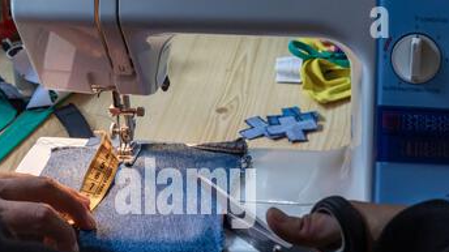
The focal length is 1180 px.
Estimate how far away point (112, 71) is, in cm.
112.0
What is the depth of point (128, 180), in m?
1.199
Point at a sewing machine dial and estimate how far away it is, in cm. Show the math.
Pixel: (417, 59)
Opposite edges: (393, 50), (439, 68)
Apparent span = √((439 − 393)² + (68 − 50)²) = 49 px
True span ≈ 4.3 cm
Distance from the camera = focal length × true span / apparent span = 1180 × 4.3 / 49 = 103.6 cm
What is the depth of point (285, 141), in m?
1.392
